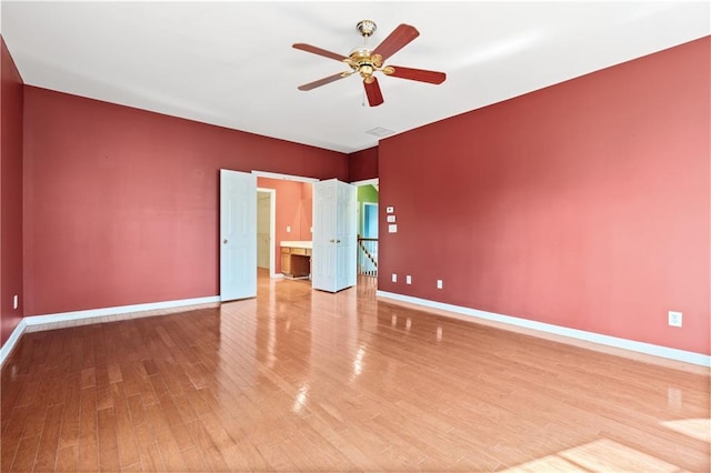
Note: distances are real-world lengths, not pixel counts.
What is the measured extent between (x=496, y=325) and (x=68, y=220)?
554 centimetres

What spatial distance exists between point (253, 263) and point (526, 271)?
421 cm

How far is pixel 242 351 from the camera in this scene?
320 centimetres

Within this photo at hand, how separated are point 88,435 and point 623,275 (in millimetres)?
4540

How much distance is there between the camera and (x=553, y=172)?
3.80 metres

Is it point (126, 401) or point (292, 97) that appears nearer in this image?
point (126, 401)

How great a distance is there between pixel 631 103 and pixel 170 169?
5743 millimetres

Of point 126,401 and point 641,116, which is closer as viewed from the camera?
point 126,401

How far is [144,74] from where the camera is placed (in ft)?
11.8

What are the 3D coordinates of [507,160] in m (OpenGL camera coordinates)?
(1.95, 0.98, -4.21)

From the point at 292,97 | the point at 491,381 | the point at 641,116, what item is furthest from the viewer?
the point at 292,97

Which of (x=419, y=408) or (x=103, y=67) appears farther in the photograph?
(x=103, y=67)

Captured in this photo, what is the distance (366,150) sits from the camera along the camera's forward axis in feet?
22.1

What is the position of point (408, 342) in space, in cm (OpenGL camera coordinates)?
(56, -113, -350)

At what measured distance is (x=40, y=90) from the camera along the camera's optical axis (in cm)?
394

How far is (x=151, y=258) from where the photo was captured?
187 inches

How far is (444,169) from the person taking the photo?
4922 mm

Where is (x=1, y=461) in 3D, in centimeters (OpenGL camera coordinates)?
(-178, -113, -165)

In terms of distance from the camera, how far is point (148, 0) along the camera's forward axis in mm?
2445

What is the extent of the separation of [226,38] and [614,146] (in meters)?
3.92

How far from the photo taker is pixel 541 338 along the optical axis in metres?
3.64

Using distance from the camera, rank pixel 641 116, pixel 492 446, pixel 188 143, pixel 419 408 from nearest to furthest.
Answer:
pixel 492 446
pixel 419 408
pixel 641 116
pixel 188 143

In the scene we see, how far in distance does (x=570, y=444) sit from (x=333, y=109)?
167 inches
